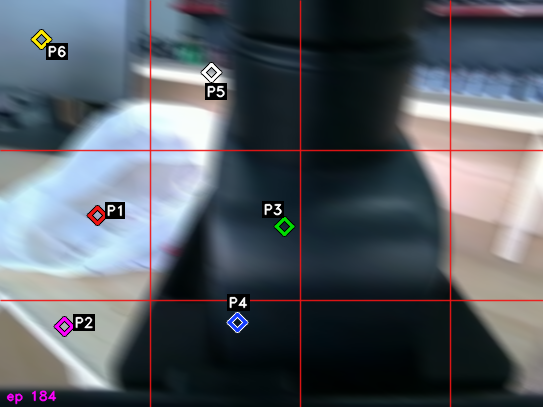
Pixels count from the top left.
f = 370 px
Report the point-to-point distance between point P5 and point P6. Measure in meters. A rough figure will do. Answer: 0.40m
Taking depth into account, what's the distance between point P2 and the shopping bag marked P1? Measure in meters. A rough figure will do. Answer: 0.23m
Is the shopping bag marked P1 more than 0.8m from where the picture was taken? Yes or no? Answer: no
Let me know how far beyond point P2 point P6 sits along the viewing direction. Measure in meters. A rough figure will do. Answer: 0.42m
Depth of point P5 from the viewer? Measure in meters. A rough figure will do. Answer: 0.66m
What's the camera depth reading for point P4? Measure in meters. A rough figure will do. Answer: 0.06m
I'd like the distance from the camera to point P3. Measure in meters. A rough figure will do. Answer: 0.06m
